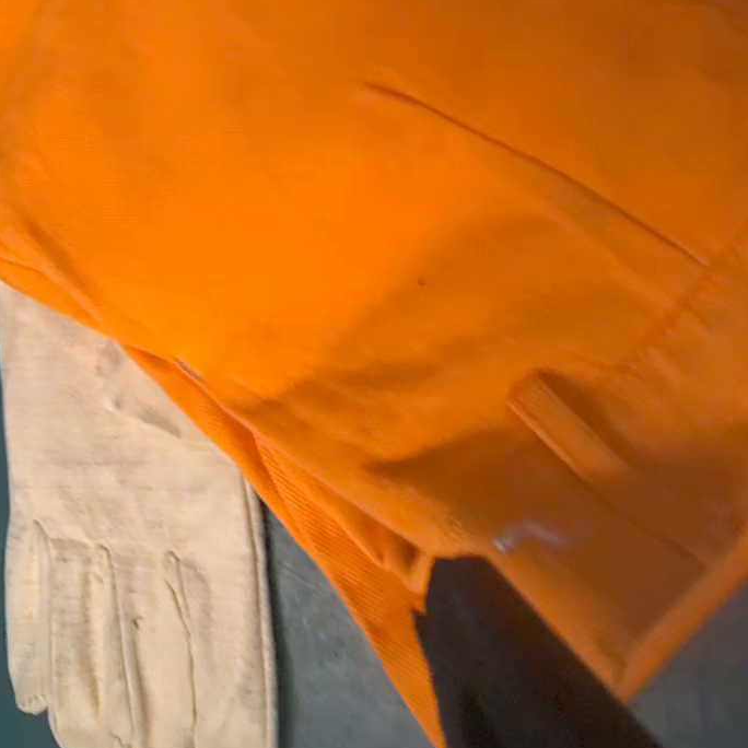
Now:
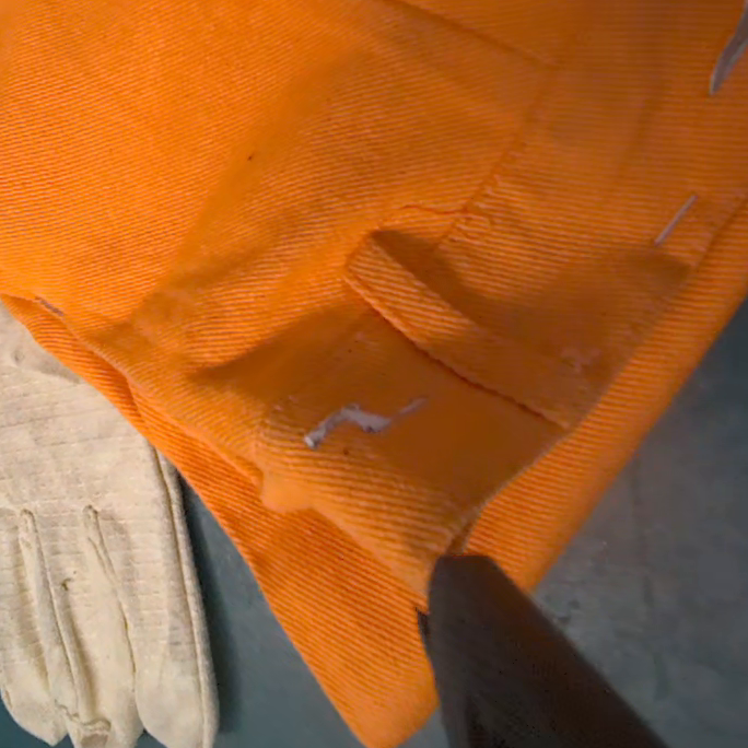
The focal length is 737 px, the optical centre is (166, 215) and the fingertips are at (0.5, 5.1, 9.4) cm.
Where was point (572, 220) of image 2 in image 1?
[710, 394]
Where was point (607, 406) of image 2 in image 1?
[736, 553]
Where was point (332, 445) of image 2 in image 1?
[522, 553]
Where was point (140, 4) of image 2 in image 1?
[331, 127]
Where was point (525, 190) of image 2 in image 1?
[672, 362]
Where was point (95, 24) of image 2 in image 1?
[283, 134]
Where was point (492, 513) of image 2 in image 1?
[657, 632]
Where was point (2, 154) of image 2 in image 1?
[168, 227]
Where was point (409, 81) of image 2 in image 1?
[581, 251]
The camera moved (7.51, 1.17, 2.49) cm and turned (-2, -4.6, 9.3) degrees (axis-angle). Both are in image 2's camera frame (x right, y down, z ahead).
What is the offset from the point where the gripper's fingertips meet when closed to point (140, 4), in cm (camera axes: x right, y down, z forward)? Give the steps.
Same point in image 1: (331, 127)
Lens distortion: small
Corrected for the turn = (331, 127) rotated by (2, 4.6, -9.3) degrees = (376, 68)
Parallax in x = 376 - 140 = 236 px
Pixels from centre = 376 - 166 = 210 px
Depth = (focal length * move right - pixels from centre * move ahead) / parallax = (737 * 7.51 - 210 * 2.49) / 236 = (5534.87 - 522.9) / 236 = 5011.97 / 236 = 21.2 cm
Right of the camera: about -0.8 cm
Down from the camera: about -5.7 cm
Offset = (right, down, depth) - fingertips = (-0.8, -5.7, 21.2) - (0.5, 5.1, 9.4) = (-1.3, -10.8, 11.8) cm
Between the fingers? no
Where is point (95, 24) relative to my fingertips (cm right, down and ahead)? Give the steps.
Same point in image 1: (283, 134)
Lens distortion: small
Corrected for the turn = (283, 134) rotated by (2, 4.6, -9.3) degrees = (328, 83)
Parallax in x = 328 - 95 = 233 px
Pixels from centre = 328 - 166 = 162 px
Depth = (focal length * move right - pixels from centre * move ahead) / parallax = (737 * 7.51 - 162 * 2.49) / 233 = (5534.87 - 403.38) / 233 = 5131.49 / 233 = 22.0 cm
Right of the camera: about -2.1 cm
Down from the camera: about -5.3 cm
Offset = (right, down, depth) - fingertips = (-2.1, -5.3, 22.0) - (0.5, 5.1, 9.4) = (-2.6, -10.4, 12.6) cm
Between the fingers? no
